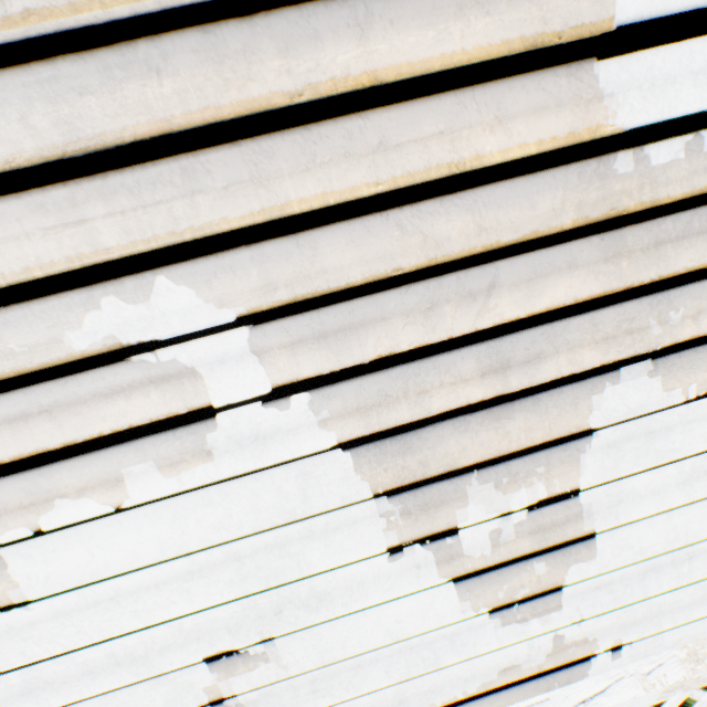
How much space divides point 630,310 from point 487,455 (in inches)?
26.0

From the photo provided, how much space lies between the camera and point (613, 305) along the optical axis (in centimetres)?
113

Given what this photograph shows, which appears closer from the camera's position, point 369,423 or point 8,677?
point 369,423

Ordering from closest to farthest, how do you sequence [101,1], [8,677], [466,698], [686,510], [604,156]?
[101,1] → [604,156] → [8,677] → [686,510] → [466,698]

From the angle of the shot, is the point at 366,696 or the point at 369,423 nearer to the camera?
the point at 369,423

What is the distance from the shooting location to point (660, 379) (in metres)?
1.24

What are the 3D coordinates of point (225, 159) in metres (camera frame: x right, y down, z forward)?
(-0.32, -0.48, 0.87)

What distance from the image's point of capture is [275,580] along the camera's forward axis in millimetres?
1252

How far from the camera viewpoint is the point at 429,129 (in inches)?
36.2

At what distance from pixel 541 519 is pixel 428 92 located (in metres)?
1.47

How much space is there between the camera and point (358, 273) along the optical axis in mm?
995

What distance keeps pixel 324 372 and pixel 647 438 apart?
4.03 feet

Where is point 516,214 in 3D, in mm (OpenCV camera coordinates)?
(466, -396, 1011)

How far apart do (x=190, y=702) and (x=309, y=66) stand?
2.15 m

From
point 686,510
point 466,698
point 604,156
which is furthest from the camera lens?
point 466,698

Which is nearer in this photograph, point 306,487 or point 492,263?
point 492,263

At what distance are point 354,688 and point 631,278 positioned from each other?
187 cm

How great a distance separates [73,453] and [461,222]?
1296 mm

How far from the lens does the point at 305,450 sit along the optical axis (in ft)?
3.69

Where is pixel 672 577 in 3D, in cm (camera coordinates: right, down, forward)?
(139, 98, 154)

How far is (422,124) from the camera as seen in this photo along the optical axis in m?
0.91

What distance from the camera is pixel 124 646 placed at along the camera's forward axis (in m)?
1.24

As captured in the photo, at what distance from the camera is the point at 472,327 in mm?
1088
